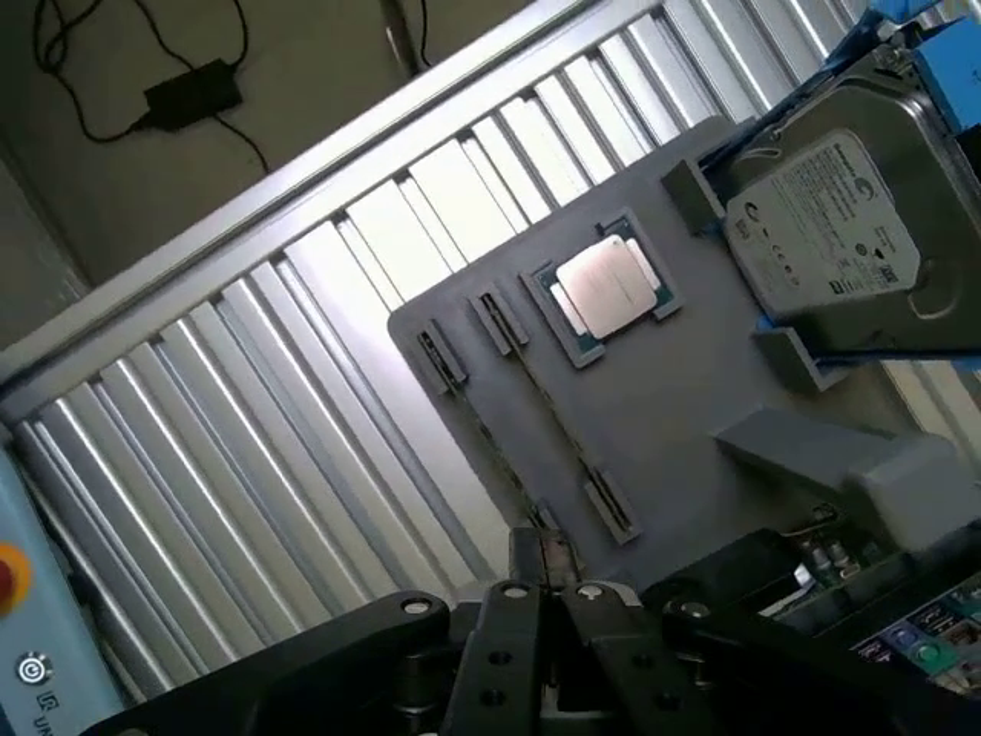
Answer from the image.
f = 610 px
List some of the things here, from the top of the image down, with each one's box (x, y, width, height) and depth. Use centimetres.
silver CPU processor: [710, 40, 271, 314]; 21.0 cm
black power adapter: [138, 58, 104, 74]; 117.9 cm
gray plastic tray: [389, 120, 525, 469]; 31.5 cm
computer motherboard: [854, 573, 127, 126]; 28.3 cm

